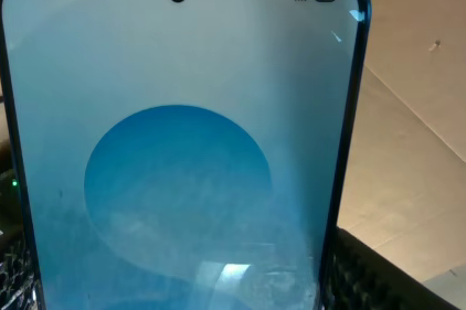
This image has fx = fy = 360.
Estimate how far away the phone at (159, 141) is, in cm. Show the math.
True size ≈ 7.2 cm
Edge pixels: (12, 141), (348, 142)
Apparent size = √((348 − 12)² + (142 − 141)²) = 336 px
Distance from the camera = focal length × true size ÷ apparent size = 360 × 7.2 ÷ 336 = 7.7 cm
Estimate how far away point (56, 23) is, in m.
0.070
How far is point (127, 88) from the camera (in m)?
0.073
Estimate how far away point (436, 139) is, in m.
0.737
